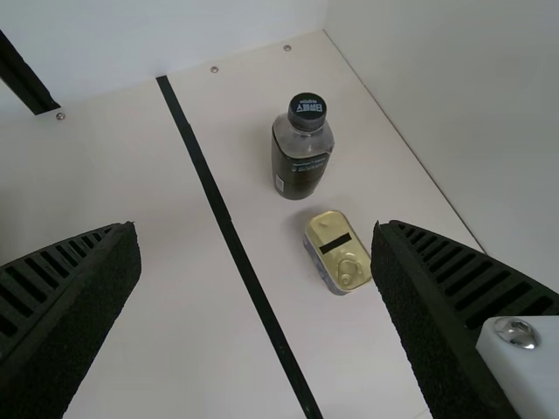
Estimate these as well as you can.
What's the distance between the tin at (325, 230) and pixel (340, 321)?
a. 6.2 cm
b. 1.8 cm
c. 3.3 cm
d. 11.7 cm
d.
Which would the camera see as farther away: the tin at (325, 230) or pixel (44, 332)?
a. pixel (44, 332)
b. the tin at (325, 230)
b.
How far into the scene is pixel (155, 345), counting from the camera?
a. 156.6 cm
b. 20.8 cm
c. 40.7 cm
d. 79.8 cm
c.
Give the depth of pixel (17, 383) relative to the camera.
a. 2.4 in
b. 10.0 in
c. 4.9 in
a.
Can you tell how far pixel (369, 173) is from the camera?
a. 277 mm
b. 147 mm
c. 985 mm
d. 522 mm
d.
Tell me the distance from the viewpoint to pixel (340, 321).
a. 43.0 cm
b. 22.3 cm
a.
